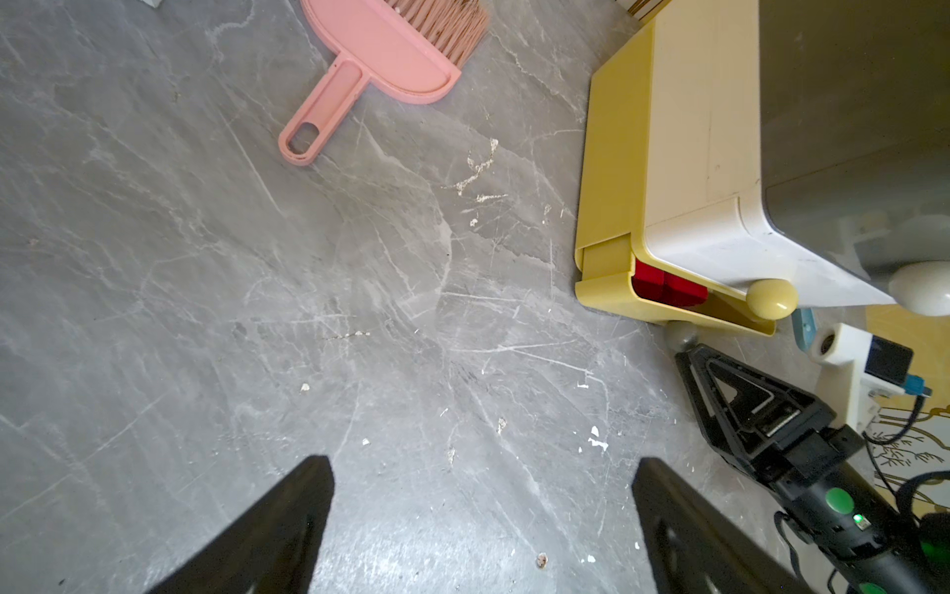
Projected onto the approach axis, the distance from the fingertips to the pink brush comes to 0.235 meters.
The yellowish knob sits 0.253 meters from the gripper's fingertips.
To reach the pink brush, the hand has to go left.
